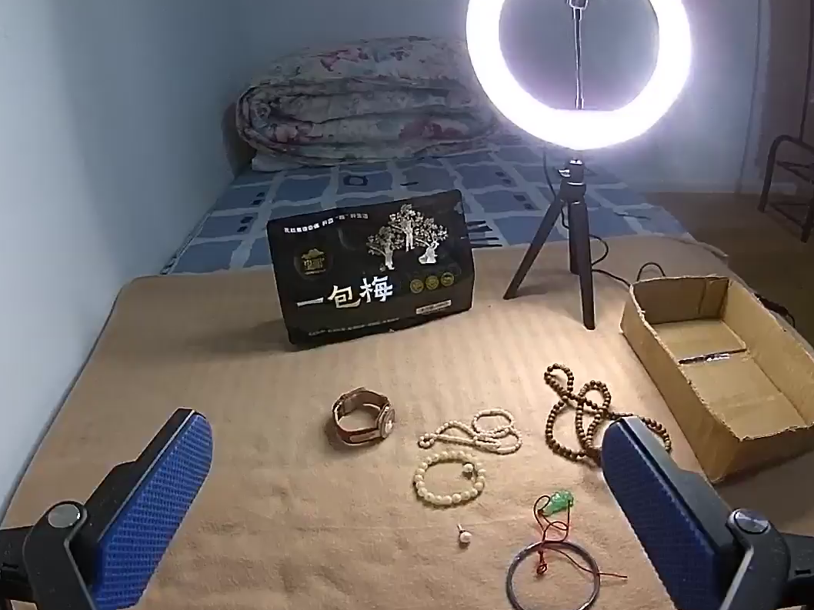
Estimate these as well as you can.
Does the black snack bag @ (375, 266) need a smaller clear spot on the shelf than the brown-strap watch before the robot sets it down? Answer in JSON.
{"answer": "no"}
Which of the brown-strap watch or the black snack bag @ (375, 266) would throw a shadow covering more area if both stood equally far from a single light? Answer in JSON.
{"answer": "the black snack bag"}
